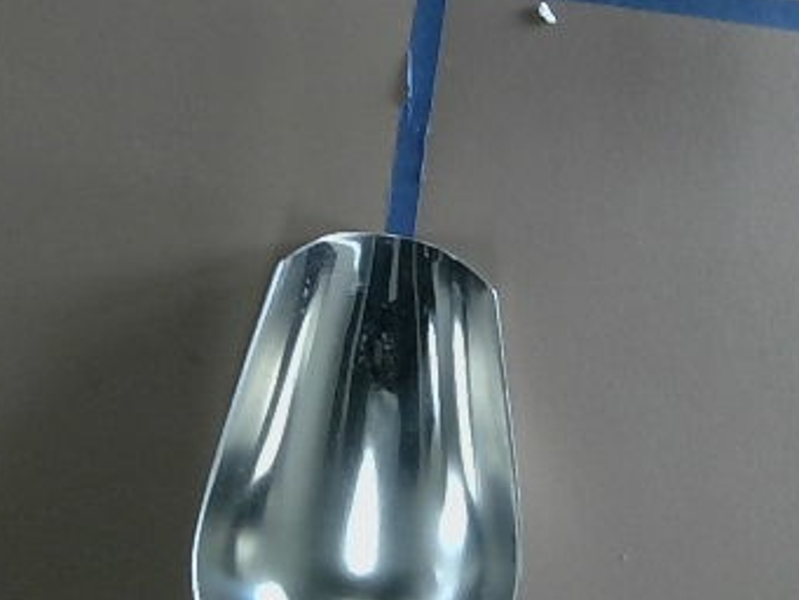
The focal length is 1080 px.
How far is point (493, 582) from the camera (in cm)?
33.1
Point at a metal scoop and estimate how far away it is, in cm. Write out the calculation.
Location: (357, 549)
Endpoints: (200, 520), (516, 520)
Size in the image = 516 - 200 = 316 px
Physical size ≈ 9.7 cm
Distance from the camera = focal length × physical size / size in the image = 1080 × 9.7 / 316 = 33.2 cm
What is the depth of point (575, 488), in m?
0.364
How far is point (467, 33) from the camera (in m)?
0.360
